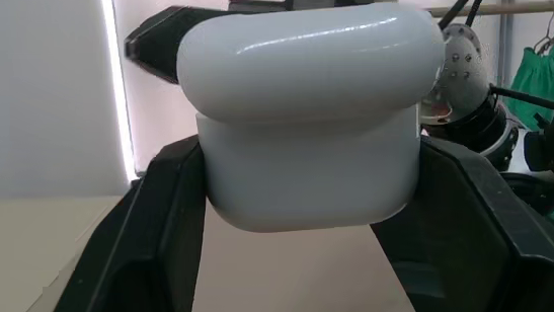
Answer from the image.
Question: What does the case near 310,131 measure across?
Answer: Roughly 1.9 inches.

